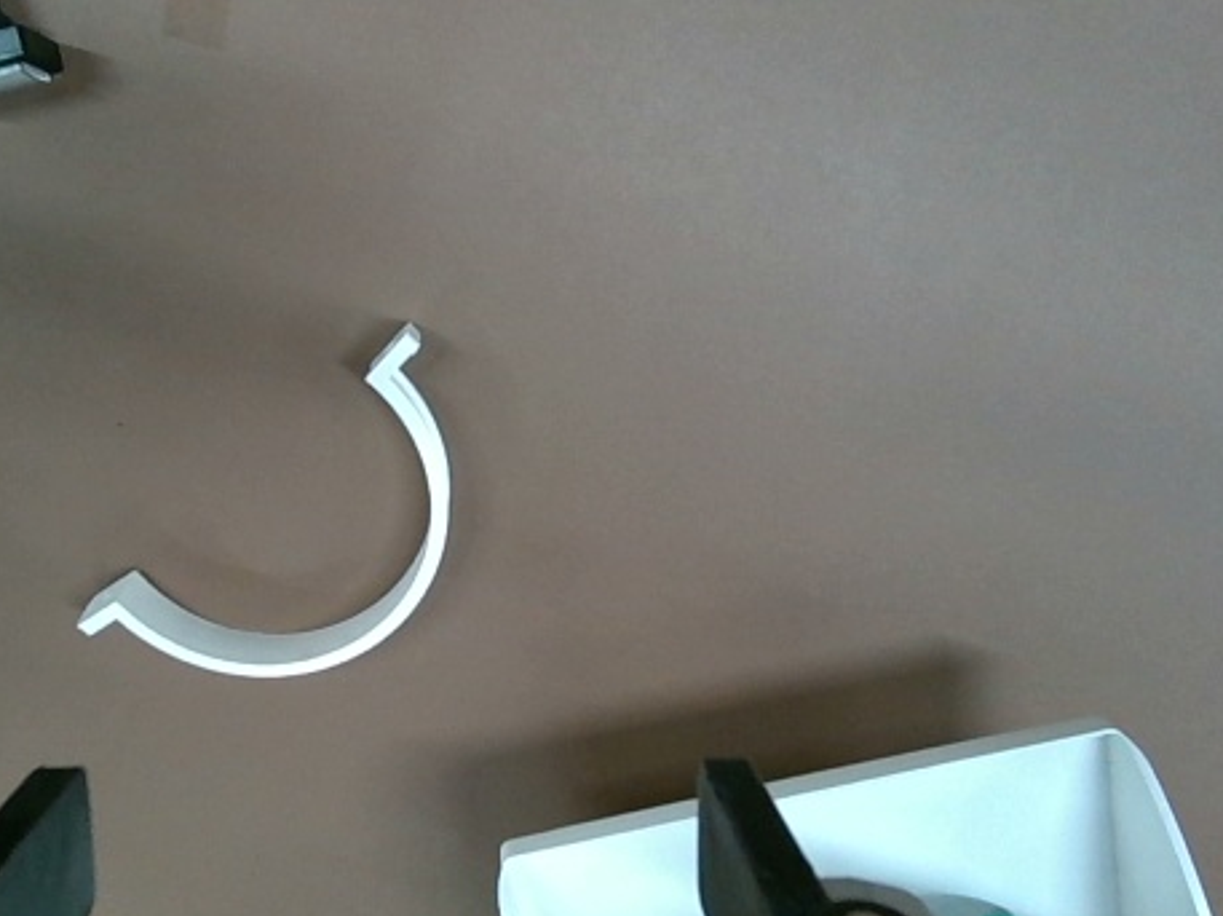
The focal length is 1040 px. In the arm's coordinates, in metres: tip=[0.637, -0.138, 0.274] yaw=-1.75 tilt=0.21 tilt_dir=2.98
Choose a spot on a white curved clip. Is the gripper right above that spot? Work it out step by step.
White curved clip: at (132, 603)
Going straight down, the gripper lands at: (437, 345)
Offset right in the picture: about -0.134 m
Offset up in the picture: about -0.108 m
Picture right, in the arm's axes = (cos(yaw), sin(yaw)) = (cos(-1.75), sin(-1.75)) = (-0.178, -0.984)
Picture up, in the arm's axes = (-sin(yaw), cos(yaw)) = (0.984, -0.178)
Move = offset right * picture right + offset up * picture up = -0.134 * (-0.178, -0.984) + (-0.108) * (0.984, -0.178) = (-0.082, 0.151) m
New position = tip + move = (0.637, -0.138) + (-0.082, 0.151) = (0.555, 0.013) m
Length of the move = sqrt((-0.082)^2 + 0.151^2) = 0.172 m
Lined up (within 0.02 m)? 0.172 >= 0.02, so no
